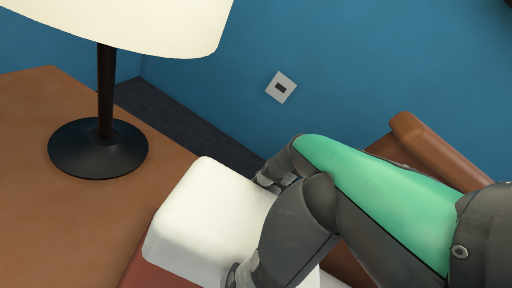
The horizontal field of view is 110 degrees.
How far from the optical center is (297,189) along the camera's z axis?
0.319 feet

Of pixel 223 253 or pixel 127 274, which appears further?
pixel 127 274

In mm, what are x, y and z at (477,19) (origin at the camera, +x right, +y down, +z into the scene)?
(1049, -590, 863)

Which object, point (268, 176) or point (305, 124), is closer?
point (268, 176)

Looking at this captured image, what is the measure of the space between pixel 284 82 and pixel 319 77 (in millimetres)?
226

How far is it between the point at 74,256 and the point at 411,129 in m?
0.72

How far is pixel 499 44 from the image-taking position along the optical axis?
89.1cm

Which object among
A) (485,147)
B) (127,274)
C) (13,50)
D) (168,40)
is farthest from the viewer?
(485,147)

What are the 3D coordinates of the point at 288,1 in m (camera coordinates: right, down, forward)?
(0.179, -0.784, 1.002)

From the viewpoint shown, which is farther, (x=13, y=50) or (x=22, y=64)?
(x=22, y=64)

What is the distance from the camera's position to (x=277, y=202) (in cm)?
10.4

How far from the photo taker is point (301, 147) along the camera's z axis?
0.13 meters

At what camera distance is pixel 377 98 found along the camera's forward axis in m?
1.17

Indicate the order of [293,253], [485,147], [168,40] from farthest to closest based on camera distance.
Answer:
1. [485,147]
2. [168,40]
3. [293,253]

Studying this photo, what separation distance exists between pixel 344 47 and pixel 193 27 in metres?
1.13

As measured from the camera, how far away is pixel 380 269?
0.203 feet

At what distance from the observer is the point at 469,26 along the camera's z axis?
882 millimetres

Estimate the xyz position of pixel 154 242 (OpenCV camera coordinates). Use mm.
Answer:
(-91, 88, 163)

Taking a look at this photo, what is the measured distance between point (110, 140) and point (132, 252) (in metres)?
0.24

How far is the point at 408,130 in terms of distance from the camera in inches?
17.27

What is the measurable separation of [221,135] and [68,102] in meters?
1.16

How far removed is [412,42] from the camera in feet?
3.18

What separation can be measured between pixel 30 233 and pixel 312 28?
4.257 ft
